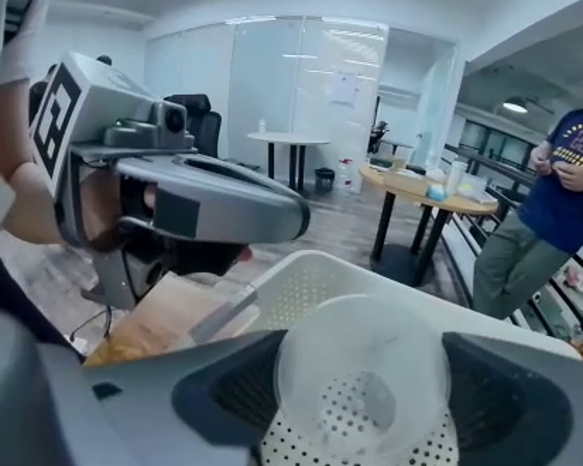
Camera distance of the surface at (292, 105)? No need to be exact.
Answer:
I'd say 271 cm.
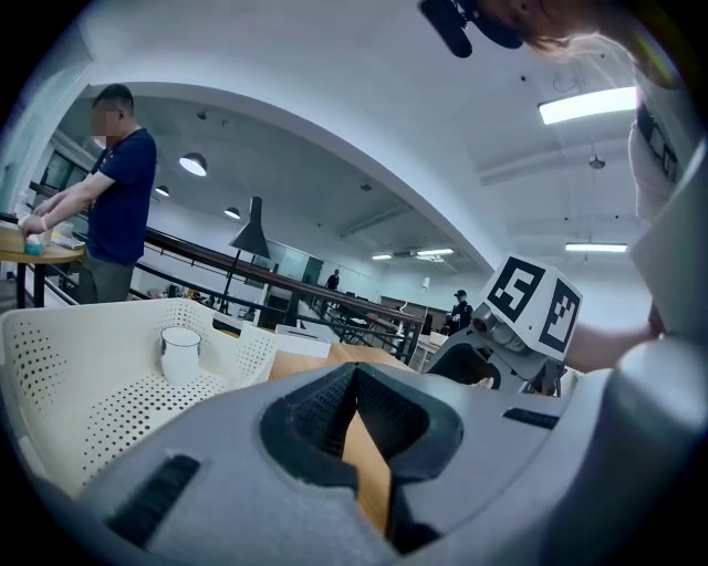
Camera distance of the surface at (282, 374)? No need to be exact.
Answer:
I'd say 40 cm.
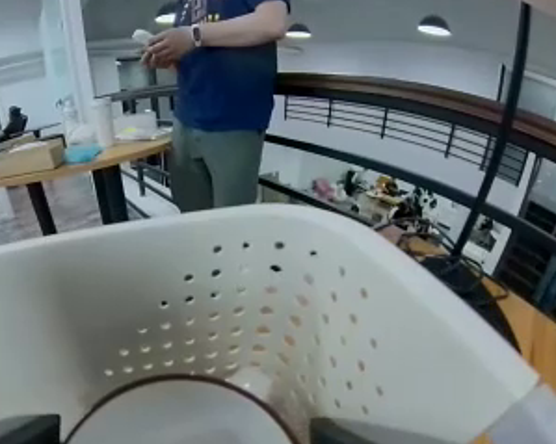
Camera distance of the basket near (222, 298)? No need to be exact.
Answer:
I'd say 10 cm.
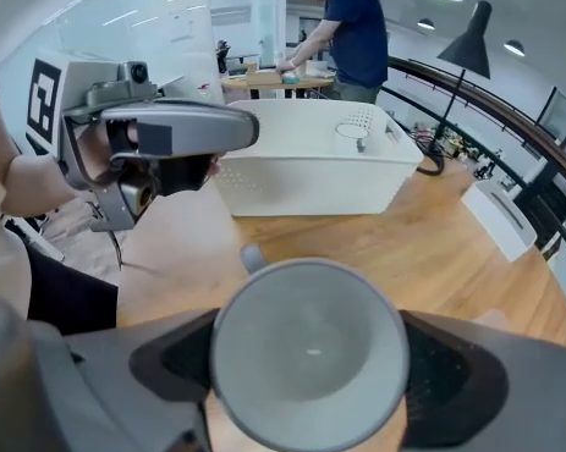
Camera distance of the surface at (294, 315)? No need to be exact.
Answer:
I'd say 9 cm.
